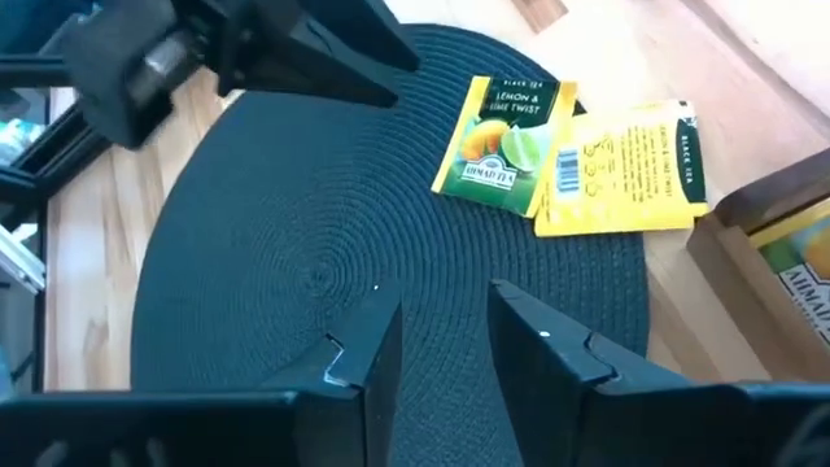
[request] Panning which way, right or left, would be sensible if you want the barcode at <568, 155> centred in the shot?
[reply] Right.
[request] Going to the barcode at <568, 155> and then back again, does the gripper move leftward first, in the camera's view?
[reply] No.
